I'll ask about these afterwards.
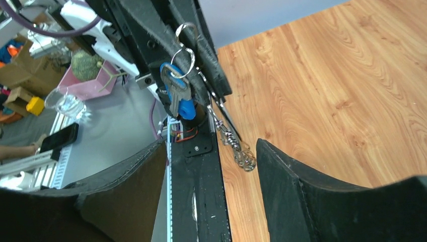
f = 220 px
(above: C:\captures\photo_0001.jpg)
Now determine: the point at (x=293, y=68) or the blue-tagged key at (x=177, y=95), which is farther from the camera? point at (x=293, y=68)
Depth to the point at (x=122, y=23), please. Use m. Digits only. 0.168
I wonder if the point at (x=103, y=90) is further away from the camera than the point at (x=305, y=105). Yes
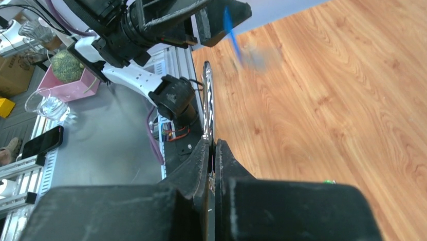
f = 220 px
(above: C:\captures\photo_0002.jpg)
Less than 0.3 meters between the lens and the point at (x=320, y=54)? No
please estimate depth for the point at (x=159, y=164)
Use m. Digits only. 0.544
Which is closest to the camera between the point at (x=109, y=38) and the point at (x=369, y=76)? point at (x=109, y=38)
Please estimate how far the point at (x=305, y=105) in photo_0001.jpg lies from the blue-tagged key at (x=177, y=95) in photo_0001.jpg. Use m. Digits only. 0.410
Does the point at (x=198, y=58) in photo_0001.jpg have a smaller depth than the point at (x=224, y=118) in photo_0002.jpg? Yes
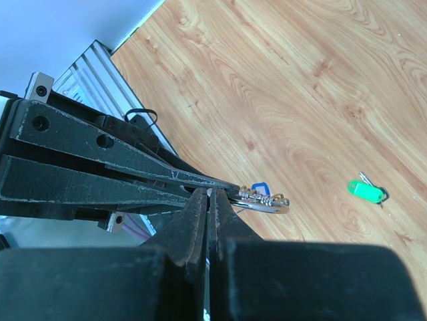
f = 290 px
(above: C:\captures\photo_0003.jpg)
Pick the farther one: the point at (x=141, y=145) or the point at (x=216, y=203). point at (x=141, y=145)
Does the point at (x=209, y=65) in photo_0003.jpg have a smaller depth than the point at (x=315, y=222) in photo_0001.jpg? No
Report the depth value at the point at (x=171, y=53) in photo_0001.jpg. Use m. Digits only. 0.133
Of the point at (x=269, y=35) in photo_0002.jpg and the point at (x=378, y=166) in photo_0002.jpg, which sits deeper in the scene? point at (x=269, y=35) in photo_0002.jpg
